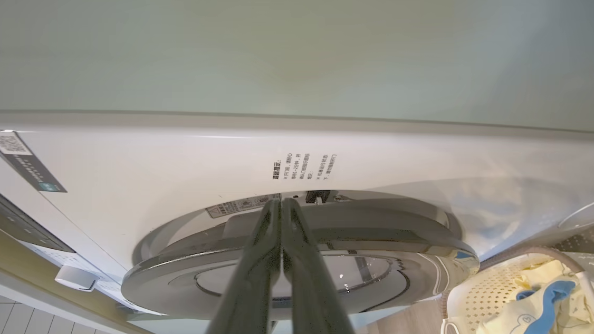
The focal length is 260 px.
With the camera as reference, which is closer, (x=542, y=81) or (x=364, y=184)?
(x=542, y=81)

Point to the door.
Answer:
(380, 280)

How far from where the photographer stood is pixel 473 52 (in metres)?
0.128

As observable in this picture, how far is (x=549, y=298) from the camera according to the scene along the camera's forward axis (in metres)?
0.356

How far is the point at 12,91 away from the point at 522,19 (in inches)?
9.77

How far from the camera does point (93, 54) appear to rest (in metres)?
0.109

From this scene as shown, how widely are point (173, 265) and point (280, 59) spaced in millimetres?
184

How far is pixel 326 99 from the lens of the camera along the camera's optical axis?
0.466 feet

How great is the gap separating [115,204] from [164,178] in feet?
0.206

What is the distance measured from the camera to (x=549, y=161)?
8.17 inches

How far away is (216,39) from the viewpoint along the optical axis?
11.1cm

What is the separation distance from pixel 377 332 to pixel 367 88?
115.2 centimetres

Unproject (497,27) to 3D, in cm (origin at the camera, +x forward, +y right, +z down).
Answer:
(11.9, 9.1, -6.4)

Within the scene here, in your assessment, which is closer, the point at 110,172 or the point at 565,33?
the point at 565,33

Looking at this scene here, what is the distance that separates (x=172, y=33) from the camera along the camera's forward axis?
0.107 meters

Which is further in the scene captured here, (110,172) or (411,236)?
(411,236)

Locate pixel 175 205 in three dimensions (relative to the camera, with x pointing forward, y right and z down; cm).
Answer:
(20.9, -10.1, 3.2)

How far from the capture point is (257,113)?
14.4 centimetres
